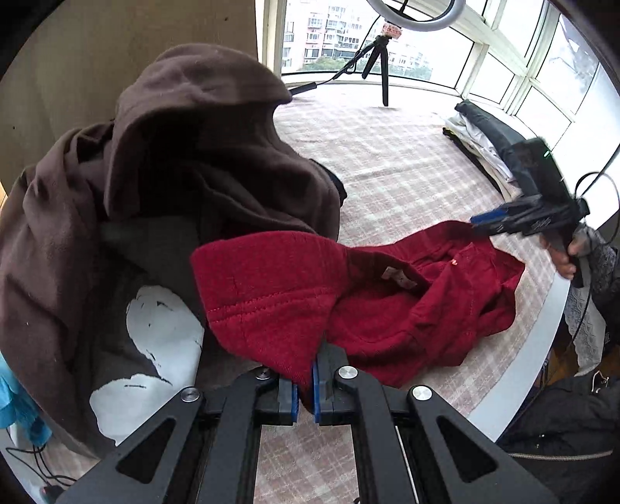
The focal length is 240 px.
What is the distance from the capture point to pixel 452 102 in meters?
0.619

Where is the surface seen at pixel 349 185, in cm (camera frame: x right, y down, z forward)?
(5.7, -10.4, 30.4)

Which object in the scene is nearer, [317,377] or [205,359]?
[317,377]

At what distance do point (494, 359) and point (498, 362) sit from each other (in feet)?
0.035

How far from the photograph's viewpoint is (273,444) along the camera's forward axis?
15.7cm

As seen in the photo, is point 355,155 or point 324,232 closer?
point 324,232

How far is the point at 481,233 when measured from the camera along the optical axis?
223 mm

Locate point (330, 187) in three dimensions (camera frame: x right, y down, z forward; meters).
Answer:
(0.017, -0.055, 0.167)

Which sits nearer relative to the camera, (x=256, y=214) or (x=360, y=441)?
(x=360, y=441)

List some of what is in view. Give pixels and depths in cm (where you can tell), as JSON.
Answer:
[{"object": "pink plaid cloth", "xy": [387, 154], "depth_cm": 35.3}, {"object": "dark red hooded sweatshirt", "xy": [407, 294]}, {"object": "tripod", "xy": [383, 46]}, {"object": "brown garment", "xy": [186, 154]}]

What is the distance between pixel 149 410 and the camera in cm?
8.1

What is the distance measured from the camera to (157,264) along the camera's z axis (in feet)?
0.366

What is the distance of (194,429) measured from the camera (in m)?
0.050

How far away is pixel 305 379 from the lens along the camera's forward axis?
0.077 meters

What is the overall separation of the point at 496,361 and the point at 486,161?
410mm

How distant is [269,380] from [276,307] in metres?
0.027

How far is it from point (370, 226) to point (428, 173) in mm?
185

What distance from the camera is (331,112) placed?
401 mm
